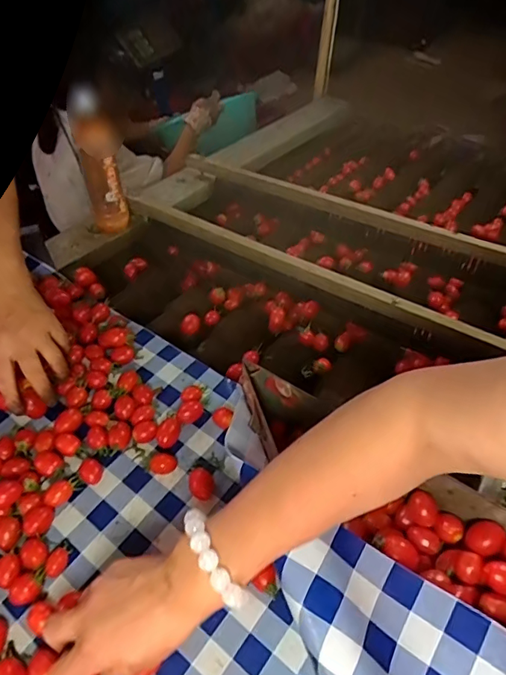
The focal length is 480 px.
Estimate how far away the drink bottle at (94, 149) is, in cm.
77.5
